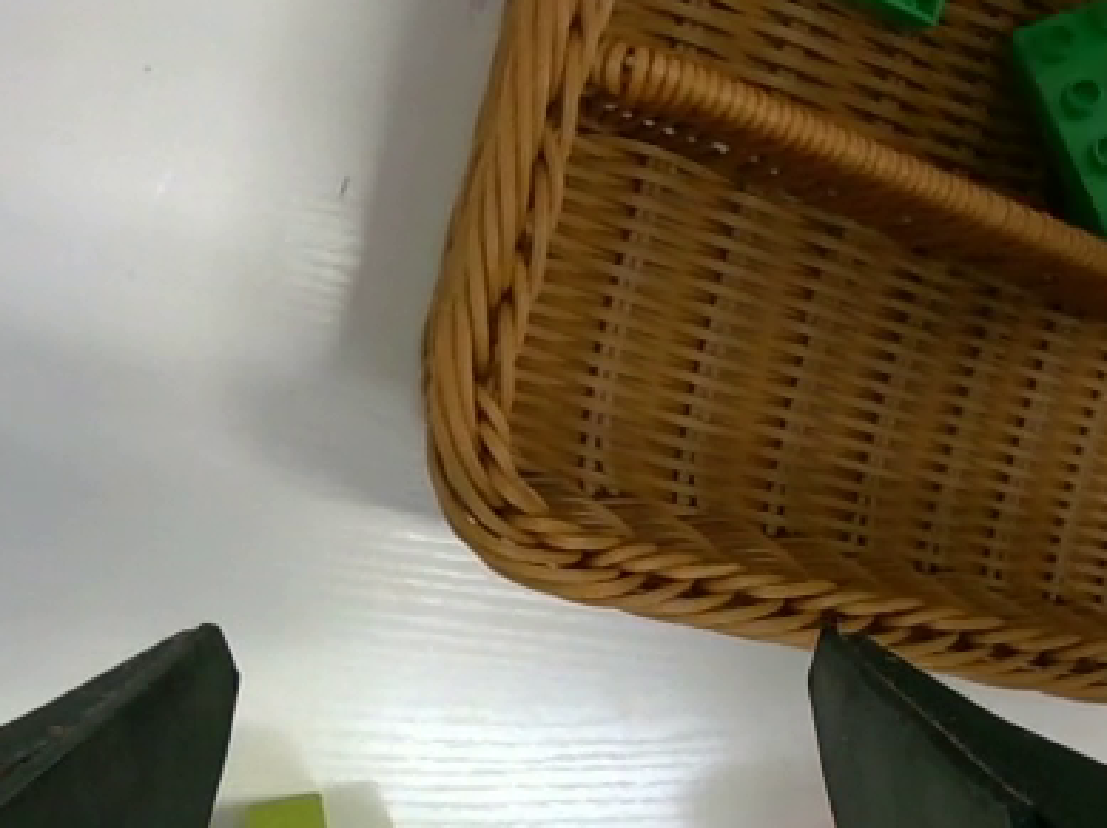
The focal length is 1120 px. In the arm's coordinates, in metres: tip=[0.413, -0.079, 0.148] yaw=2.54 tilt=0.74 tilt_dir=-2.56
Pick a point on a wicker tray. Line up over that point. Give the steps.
Wicker tray: at (781, 365)
Going straight down, the gripper lands at: (355, 492)
Error right in the picture ≈ 0.112 m
Error up in the picture ≈ 0.028 m
Picture right, in the arm's axes = (cos(yaw), sin(yaw)) = (cos(2.54), sin(2.54)) = (-0.824, 0.566)
Picture up, in the arm's axes = (-sin(yaw), cos(yaw)) = (-0.566, -0.824)
Move = error right × picture right + error up × picture up = 0.112 × (-0.824, 0.566) + 0.028 × (-0.566, -0.824) = (-0.108, 0.040) m
Target = tip + move = (0.413, -0.079) + (-0.108, 0.040) = (0.305, -0.039) m
Distance to move = √((-0.108)² + 0.040²) = 0.115 m
Lined up before moving (within 0.02 m)? 0.115 ≥ 0.02, so no
